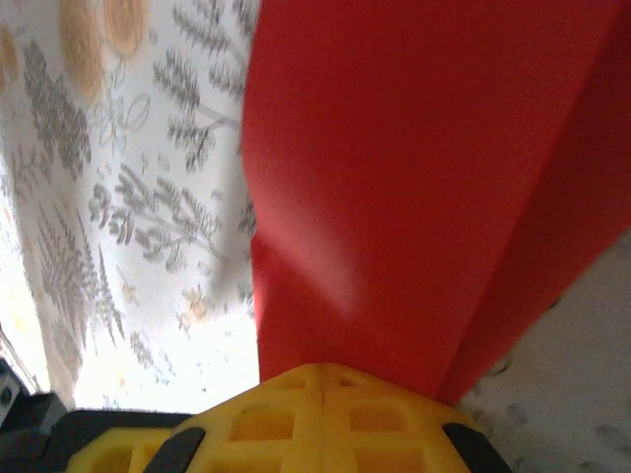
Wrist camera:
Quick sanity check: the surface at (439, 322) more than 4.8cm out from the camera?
Yes

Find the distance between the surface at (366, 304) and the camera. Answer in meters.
Estimated at 0.080m.

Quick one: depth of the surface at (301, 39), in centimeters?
About 7.5cm.

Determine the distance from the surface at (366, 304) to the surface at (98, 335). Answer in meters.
That's roughly 0.207m.

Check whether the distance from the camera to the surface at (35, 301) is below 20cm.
No

